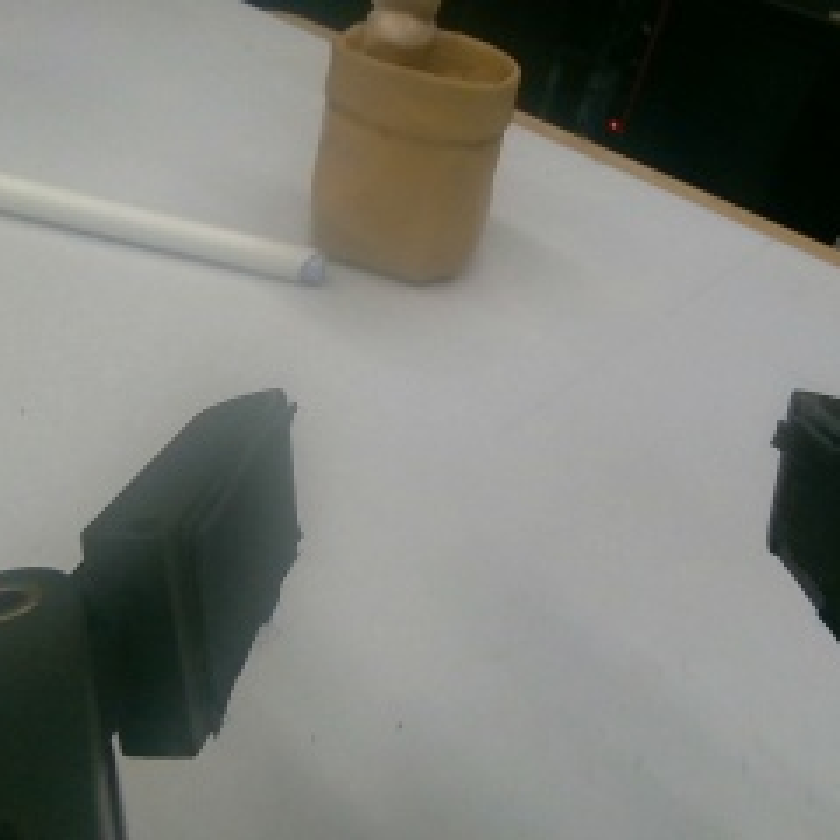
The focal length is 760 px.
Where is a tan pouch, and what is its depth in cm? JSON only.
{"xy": [418, 120], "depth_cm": 25.1}
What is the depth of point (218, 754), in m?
0.14
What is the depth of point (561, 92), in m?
1.88
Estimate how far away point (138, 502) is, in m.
0.07
